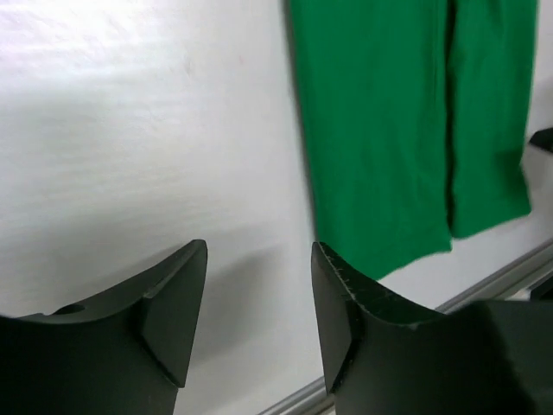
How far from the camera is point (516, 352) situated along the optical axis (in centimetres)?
3.1

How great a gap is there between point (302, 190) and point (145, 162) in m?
0.086

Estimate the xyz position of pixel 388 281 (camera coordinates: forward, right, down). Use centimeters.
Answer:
(24.7, 8.7, 5.2)

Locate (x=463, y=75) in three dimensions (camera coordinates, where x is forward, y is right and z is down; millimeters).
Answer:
(241, 139, -97)

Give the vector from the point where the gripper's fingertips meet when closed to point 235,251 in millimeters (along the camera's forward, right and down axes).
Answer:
(29, -13, 4)

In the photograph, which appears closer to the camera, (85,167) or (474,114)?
(85,167)

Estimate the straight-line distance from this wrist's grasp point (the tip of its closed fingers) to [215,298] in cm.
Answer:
4.7

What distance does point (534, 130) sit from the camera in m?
0.309

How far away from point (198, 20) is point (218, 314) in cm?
14.2

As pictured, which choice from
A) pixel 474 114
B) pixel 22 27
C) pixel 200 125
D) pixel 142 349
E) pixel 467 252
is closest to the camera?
pixel 142 349

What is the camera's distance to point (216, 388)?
7.47 inches

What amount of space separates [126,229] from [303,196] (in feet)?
0.311

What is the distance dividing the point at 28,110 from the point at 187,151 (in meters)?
0.061

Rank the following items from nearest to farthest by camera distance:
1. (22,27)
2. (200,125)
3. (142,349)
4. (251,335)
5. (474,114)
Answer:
(142,349), (22,27), (200,125), (251,335), (474,114)

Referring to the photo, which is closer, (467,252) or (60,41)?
(60,41)

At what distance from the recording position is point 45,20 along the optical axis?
0.121m

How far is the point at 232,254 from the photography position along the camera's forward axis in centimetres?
17.8

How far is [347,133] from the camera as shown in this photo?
198 millimetres

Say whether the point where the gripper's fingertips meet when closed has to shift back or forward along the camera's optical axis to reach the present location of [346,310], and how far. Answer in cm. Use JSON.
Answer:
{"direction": "back", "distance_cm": 7.1}

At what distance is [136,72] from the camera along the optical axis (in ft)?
0.456

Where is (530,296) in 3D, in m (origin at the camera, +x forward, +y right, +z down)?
(0.379, 0.295, 0.096)

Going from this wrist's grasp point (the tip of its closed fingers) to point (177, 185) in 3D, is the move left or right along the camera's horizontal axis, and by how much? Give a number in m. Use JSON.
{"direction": "left", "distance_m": 0.037}

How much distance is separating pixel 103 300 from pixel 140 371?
0.76 inches

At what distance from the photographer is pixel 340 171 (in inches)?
7.89

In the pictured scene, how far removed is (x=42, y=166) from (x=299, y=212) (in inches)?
4.88

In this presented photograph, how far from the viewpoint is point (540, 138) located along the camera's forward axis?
0.286 meters
